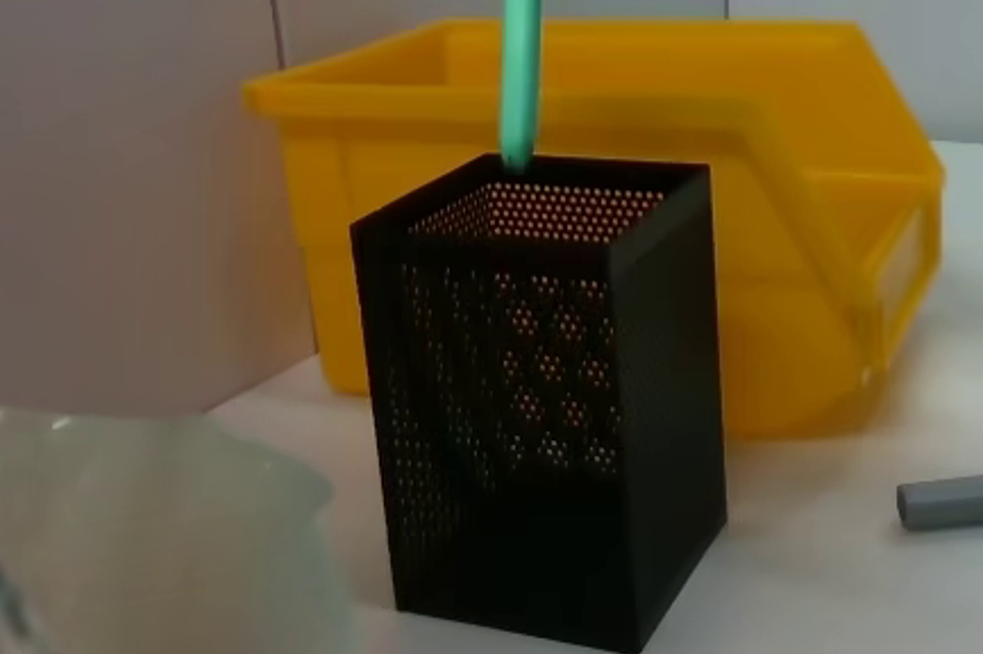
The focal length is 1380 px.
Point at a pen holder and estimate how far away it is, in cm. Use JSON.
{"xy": [541, 300], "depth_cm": 33.3}
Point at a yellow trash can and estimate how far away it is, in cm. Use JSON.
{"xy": [813, 146], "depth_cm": 55.0}
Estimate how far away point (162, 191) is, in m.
0.489
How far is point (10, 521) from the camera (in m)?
0.365
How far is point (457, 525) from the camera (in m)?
0.364
